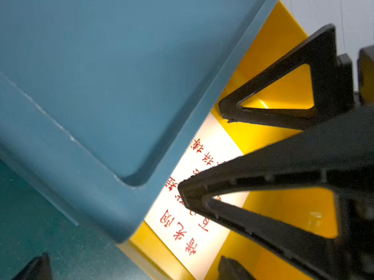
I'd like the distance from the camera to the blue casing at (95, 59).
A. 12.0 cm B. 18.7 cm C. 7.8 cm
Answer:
C.
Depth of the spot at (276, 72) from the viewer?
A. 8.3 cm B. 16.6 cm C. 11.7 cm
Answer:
B.
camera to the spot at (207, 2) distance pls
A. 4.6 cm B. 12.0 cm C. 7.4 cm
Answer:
B.
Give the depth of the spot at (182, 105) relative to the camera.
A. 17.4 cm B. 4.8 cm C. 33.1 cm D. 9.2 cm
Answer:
D.
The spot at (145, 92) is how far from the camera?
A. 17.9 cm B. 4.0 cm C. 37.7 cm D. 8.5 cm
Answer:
D.
